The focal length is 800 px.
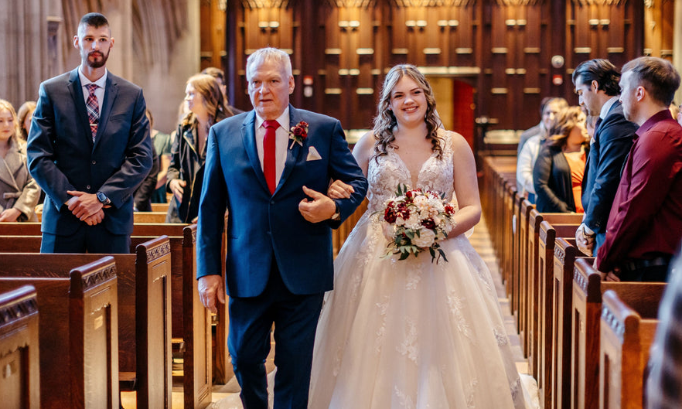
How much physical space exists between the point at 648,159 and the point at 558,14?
1471cm

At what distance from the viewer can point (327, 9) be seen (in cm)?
1750

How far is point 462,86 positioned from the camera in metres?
18.0

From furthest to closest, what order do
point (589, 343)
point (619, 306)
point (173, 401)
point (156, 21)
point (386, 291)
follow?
point (156, 21)
point (173, 401)
point (386, 291)
point (589, 343)
point (619, 306)

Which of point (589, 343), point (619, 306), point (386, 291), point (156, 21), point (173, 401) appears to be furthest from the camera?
point (156, 21)

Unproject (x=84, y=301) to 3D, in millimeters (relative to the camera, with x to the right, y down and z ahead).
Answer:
(-934, 355, 2915)

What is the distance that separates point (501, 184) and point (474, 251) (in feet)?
18.3

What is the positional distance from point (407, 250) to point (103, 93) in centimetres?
170

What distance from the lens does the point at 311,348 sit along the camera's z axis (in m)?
3.33

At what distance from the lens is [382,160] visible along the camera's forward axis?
12.7 ft

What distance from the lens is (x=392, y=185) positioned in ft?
12.6

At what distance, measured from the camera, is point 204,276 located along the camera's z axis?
330 cm

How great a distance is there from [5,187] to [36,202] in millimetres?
243

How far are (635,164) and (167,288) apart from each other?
88.9 inches

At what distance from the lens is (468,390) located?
11.4 feet

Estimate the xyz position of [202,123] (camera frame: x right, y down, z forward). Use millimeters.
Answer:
(-920, -541, 5340)

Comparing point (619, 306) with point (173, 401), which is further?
point (173, 401)

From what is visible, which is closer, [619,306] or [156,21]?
[619,306]

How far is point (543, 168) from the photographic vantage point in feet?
21.3

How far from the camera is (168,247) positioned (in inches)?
159

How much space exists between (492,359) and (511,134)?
47.0ft

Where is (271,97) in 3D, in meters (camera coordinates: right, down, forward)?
(-0.28, -0.44, 3.25)

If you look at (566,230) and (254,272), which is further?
(566,230)
